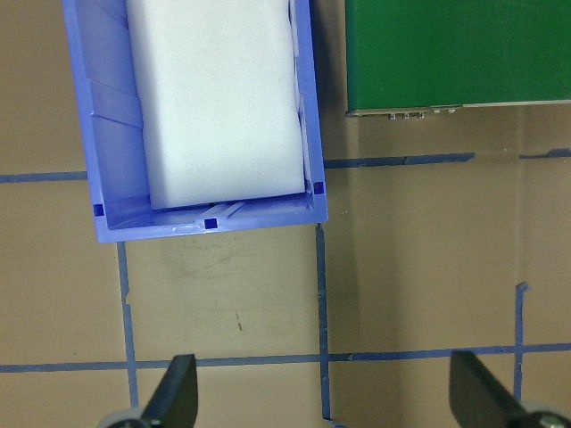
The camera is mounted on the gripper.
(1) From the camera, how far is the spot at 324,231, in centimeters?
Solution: Roughly 49.1 cm.
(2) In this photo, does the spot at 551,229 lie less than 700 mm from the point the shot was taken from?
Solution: Yes
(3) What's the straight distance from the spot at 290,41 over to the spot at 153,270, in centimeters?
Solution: Around 30.9 cm.
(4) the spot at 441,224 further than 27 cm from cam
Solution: Yes
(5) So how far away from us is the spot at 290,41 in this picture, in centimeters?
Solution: It's roughly 43.2 cm from the lens.
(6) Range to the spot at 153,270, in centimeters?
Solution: I'd say 50.3 cm.
